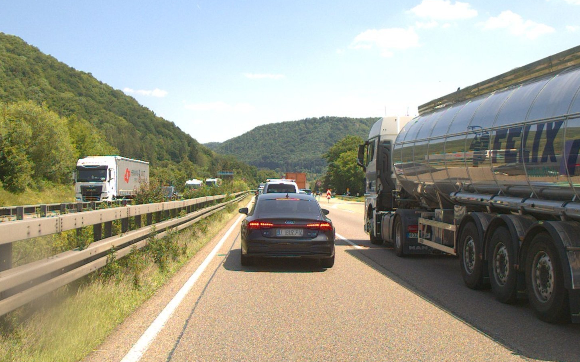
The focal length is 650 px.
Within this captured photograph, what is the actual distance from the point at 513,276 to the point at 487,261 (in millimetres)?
819

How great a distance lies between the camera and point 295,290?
9.94 metres

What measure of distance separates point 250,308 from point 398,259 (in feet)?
23.1

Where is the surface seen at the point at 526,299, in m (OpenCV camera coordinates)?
(3.10, 1.48, 8.55)

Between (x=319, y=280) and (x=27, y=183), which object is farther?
(x=27, y=183)

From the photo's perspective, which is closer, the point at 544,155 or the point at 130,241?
the point at 544,155

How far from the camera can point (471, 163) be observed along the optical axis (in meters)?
11.1

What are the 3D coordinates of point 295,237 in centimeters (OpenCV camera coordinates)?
(9, 98, 1175)

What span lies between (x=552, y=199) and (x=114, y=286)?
231 inches

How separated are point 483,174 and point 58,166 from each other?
75255mm

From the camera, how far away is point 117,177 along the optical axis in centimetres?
4764

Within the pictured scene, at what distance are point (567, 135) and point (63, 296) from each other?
6.19 meters

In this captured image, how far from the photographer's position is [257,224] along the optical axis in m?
11.9

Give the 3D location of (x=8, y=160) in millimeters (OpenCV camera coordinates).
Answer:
(-27794, -1966, 63298)

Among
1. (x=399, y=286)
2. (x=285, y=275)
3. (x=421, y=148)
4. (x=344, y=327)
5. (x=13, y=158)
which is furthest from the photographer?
(x=13, y=158)

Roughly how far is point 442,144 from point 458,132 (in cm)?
142

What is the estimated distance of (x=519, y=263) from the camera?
28.7 ft

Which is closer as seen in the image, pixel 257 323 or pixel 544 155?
pixel 257 323

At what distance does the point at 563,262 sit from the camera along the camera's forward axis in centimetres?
754

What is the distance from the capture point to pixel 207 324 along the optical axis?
7319mm

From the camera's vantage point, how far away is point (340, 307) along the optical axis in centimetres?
853

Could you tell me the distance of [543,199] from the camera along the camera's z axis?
8.47 meters

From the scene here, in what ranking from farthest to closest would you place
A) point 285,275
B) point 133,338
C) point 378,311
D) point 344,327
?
point 285,275, point 378,311, point 344,327, point 133,338
